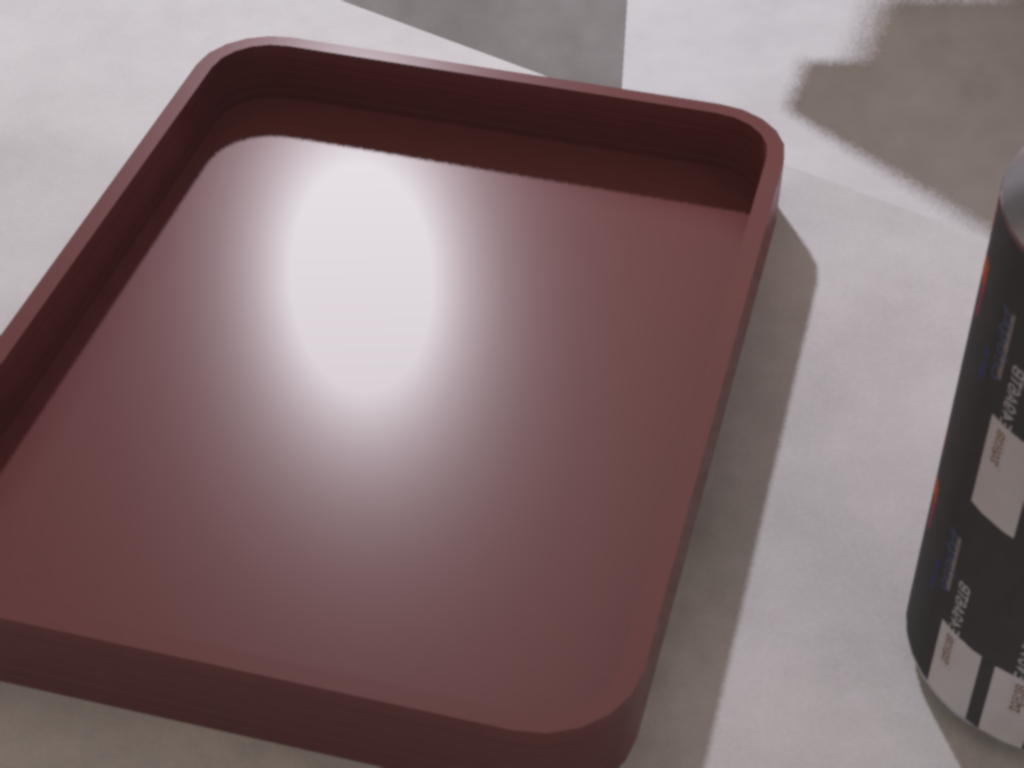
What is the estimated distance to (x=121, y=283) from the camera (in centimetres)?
50.6

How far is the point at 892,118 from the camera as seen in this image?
898mm

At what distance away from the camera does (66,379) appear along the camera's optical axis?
0.478 m

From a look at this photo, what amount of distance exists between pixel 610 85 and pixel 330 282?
0.371 metres

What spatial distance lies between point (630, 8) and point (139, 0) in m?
0.397

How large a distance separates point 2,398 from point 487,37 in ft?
1.302

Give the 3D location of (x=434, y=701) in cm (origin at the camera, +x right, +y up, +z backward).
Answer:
(-1.5, -6.2, -38.0)

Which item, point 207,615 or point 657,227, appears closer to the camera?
point 207,615

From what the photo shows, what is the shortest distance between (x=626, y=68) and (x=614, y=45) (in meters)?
0.089

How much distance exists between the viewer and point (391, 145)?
21.88 inches

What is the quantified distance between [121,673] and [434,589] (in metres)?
0.071

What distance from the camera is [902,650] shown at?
420 mm

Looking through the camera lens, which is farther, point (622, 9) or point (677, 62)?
point (677, 62)

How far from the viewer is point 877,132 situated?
2.917ft

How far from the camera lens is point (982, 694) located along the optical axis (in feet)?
1.286

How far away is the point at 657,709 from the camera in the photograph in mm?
407

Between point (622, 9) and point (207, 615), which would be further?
point (622, 9)

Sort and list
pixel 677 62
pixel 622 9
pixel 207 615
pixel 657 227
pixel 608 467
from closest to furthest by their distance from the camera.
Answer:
pixel 207 615, pixel 608 467, pixel 657 227, pixel 622 9, pixel 677 62

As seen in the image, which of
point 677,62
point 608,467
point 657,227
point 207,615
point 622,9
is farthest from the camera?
point 677,62

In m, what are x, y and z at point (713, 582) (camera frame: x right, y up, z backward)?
(0.045, -0.045, -0.434)

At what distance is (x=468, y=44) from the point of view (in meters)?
0.808

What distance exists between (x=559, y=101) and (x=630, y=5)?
438 millimetres

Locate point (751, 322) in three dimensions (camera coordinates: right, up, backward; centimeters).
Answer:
(6.2, 1.6, -50.3)
